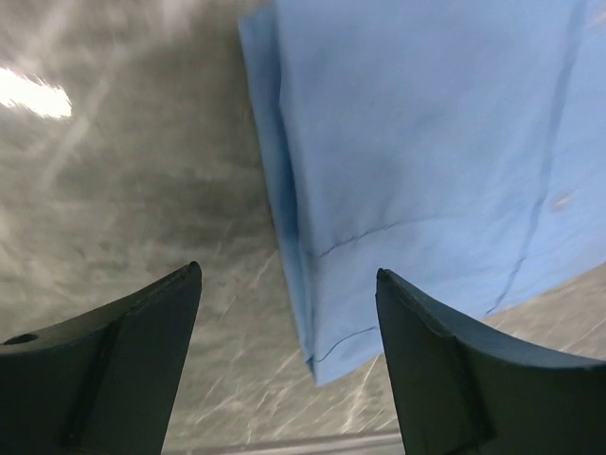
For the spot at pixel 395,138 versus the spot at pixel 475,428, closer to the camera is the spot at pixel 475,428.
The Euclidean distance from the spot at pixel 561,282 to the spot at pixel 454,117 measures 22.1 centimetres.
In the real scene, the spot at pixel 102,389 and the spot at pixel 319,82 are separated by 13.0 centimetres, point to point.
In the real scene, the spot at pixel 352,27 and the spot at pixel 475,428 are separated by 14.0 centimetres, point to point.
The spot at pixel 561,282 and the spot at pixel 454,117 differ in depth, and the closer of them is the spot at pixel 454,117.
